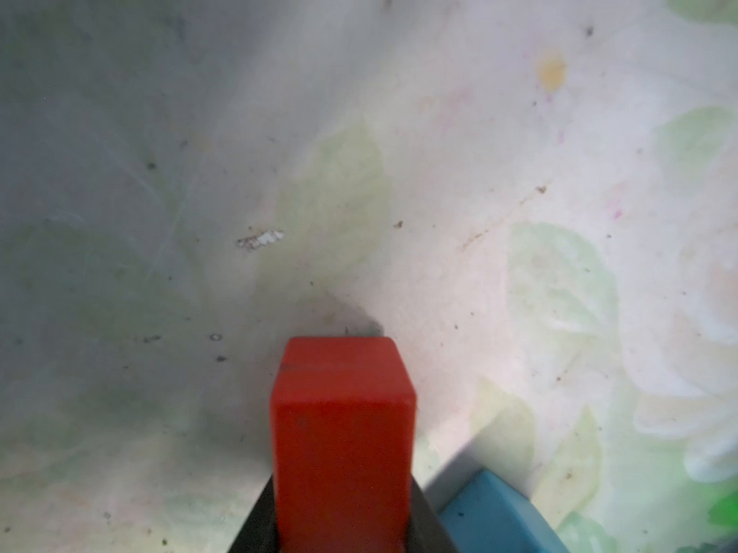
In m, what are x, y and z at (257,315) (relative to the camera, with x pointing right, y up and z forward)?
(-0.030, -0.010, 0.079)

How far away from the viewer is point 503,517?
9.6 centimetres

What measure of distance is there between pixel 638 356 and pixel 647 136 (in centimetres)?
6.3

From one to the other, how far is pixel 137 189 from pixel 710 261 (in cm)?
15.9

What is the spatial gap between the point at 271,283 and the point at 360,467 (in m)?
0.045

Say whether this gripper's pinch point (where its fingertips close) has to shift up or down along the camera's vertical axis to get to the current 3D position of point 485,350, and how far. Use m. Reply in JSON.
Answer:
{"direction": "up", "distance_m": 0.033}

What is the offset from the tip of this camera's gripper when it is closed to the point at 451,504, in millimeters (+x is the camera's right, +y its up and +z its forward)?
(36, -20, 14)

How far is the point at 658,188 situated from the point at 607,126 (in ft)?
0.078

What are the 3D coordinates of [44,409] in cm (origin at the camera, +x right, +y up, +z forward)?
(-8.7, -3.3, 7.5)

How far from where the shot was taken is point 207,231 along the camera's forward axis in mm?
72

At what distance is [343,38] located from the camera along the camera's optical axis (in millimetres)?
69

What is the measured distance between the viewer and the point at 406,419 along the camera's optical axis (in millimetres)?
63

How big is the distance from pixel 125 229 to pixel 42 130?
24 millimetres

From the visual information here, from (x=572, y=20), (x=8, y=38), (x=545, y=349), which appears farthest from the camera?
(x=545, y=349)

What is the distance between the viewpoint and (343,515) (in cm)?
6.6

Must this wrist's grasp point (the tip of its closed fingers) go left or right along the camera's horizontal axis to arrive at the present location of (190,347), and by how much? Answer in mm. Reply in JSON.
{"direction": "left", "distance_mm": 40}

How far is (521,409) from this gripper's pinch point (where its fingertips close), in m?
0.059

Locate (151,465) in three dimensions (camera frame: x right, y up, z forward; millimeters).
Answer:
(-64, -52, 84)

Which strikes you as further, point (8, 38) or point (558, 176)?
point (558, 176)

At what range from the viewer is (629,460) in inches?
4.64

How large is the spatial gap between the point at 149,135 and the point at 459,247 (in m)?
0.078

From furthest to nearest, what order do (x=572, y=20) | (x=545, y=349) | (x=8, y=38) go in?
(x=545, y=349) > (x=572, y=20) > (x=8, y=38)

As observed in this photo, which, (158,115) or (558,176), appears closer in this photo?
(158,115)

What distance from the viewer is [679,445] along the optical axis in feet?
0.395

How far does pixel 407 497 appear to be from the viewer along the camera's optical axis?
67 millimetres

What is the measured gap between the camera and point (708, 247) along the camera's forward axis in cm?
10.0
